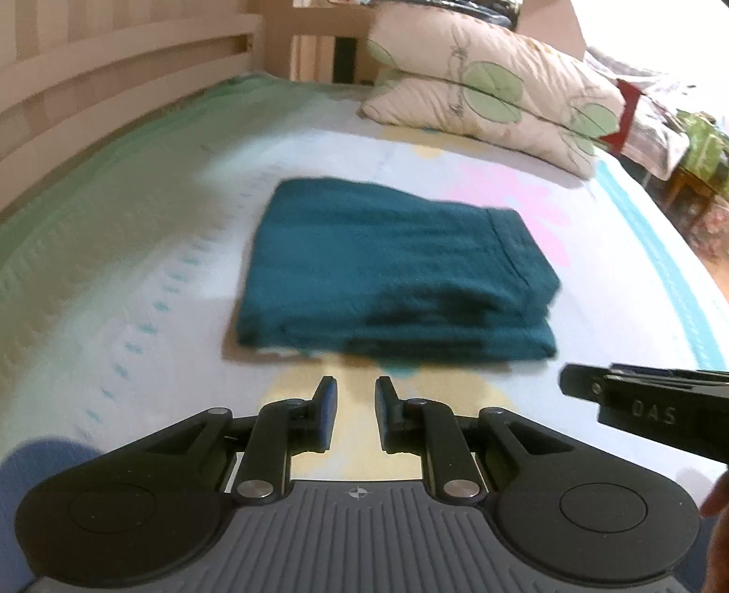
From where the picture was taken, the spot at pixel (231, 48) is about 87 centimetres away.
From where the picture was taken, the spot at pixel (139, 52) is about 52 centimetres away.
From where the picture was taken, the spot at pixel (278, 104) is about 79 centimetres away.
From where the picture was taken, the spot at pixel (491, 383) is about 28 centimetres away.
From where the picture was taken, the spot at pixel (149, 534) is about 4 centimetres away.
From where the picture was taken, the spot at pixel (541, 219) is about 52 centimetres away.
